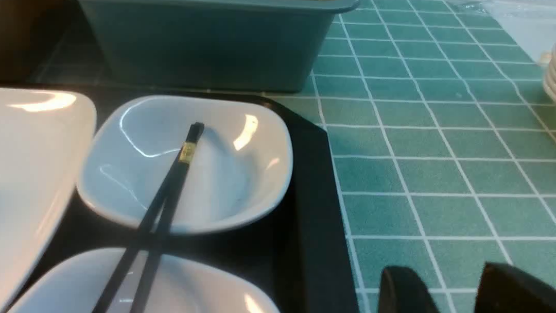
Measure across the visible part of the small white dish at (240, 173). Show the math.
True span: about 12.4 cm
Opposite edges: (88, 156), (291, 174)
Span in the image = sqrt((291 - 88)^2 + (174 - 156)^2) = 204 px
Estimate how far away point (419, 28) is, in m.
0.52
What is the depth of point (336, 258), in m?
0.24
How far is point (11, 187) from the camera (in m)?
0.29
